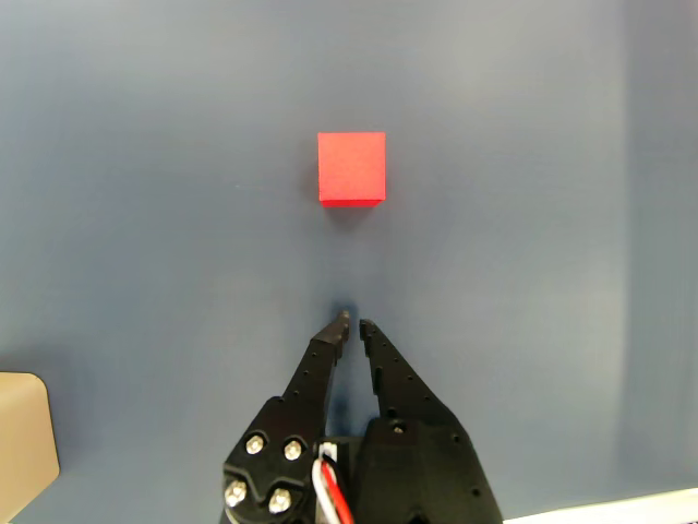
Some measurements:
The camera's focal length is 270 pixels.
> Work out how far the spot at pixel x=614, y=25 is from the camera's viewpoint. Round it.
15 centimeters
> What's the depth of the spot at pixel x=67, y=20 in this frame? Round it.
15 centimeters
> Can you tell how far the spot at pixel x=534, y=334 is from the camera? Round it.
16 centimeters
> What's the straight distance from the spot at pixel x=350, y=411 over to the spot at pixel x=534, y=334? Round it.
12 centimeters
> Tell me how far into the scene the spot at pixel x=482, y=128 sits, measured from the camera. Round it.
15 centimeters
> If you measured straight from the spot at pixel x=614, y=283 to the spot at pixel x=614, y=25 with a ruler, what would you get? Round it.
15 centimeters
> Does the spot at pixel x=167, y=366 lie beyond 30 centimeters of the camera?
Nope
